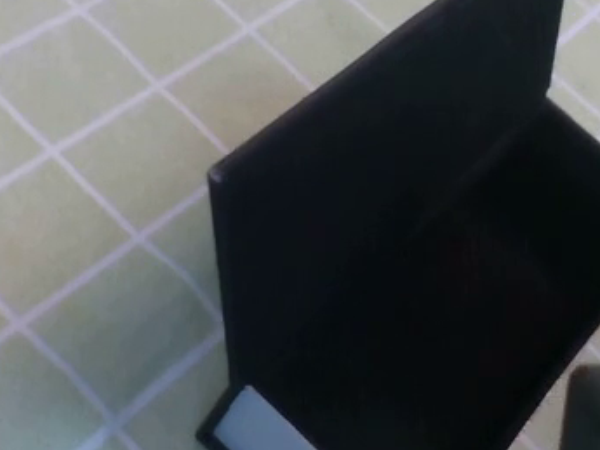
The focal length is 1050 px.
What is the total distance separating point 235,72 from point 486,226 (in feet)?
0.334

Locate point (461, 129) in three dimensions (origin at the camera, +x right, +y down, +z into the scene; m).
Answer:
(0.049, -0.029, 0.325)

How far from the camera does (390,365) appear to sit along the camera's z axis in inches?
12.55

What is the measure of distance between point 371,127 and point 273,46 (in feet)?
0.395

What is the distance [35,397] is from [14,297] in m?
0.031

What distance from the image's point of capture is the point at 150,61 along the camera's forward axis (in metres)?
0.360

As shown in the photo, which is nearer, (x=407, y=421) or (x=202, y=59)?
(x=407, y=421)

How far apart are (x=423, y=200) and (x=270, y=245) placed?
0.087 m

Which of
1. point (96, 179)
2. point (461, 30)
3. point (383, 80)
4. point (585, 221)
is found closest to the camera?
point (383, 80)

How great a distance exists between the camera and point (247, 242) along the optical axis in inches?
9.67

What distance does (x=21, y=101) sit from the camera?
13.11 inches

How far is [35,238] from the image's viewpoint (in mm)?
308

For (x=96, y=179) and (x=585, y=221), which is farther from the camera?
(x=585, y=221)

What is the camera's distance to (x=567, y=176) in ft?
1.190

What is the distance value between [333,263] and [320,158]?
44 millimetres

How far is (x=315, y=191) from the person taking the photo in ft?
0.865

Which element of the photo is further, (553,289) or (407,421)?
(553,289)

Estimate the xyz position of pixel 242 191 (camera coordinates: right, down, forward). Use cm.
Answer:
(-1.3, -0.7, 23.3)

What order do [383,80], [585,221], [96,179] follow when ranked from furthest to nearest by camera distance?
[585,221] → [96,179] → [383,80]

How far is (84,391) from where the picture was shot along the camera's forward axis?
0.945ft

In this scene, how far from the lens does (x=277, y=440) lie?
27.4 centimetres

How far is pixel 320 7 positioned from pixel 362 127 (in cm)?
14.5

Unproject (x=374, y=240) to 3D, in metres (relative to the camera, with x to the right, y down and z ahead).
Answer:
(0.022, 0.005, 0.312)
